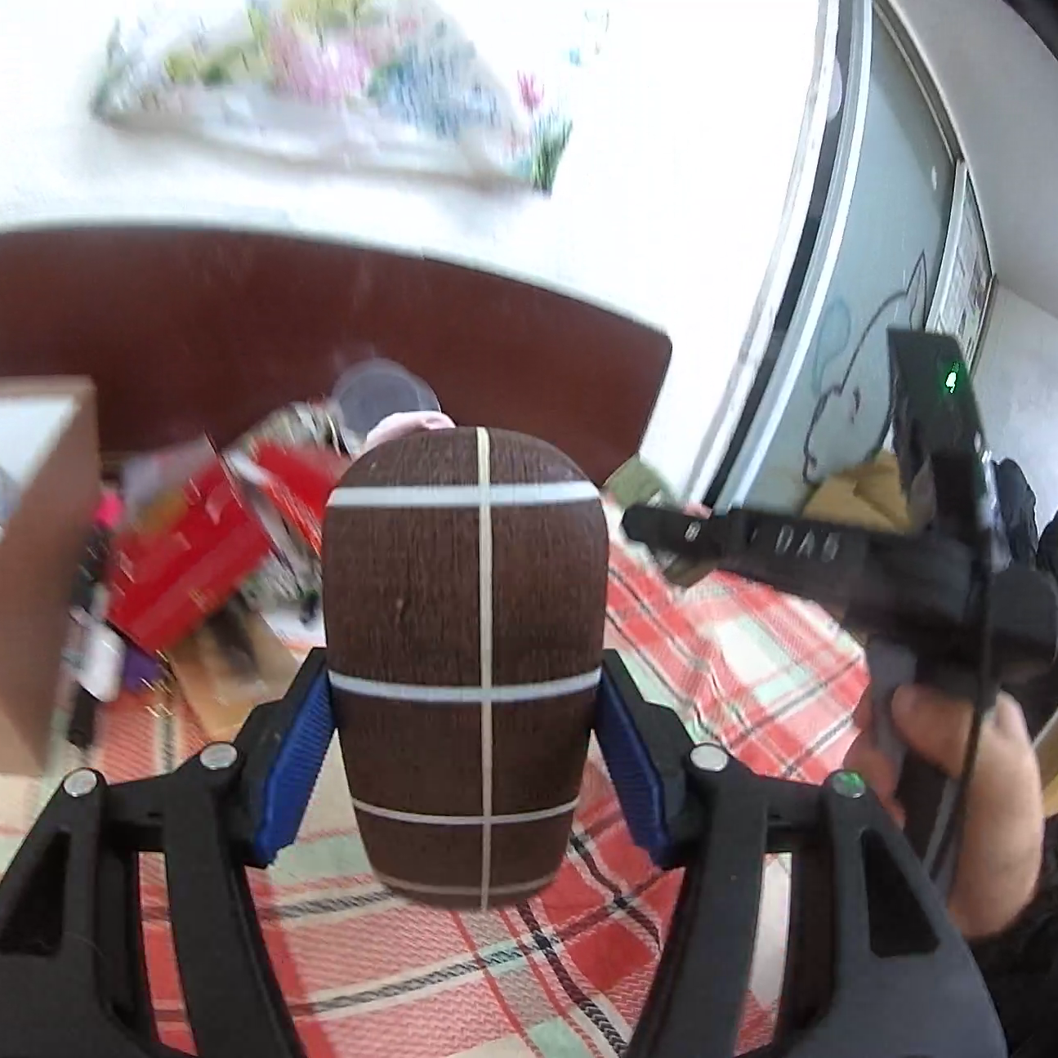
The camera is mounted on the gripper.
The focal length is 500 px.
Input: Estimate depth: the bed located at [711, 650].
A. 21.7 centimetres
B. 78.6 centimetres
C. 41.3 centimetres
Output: C. 41.3 centimetres
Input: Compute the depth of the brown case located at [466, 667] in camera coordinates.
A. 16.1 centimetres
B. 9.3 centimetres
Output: B. 9.3 centimetres
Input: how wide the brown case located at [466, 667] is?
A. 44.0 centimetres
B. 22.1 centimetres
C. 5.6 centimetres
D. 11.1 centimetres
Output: C. 5.6 centimetres
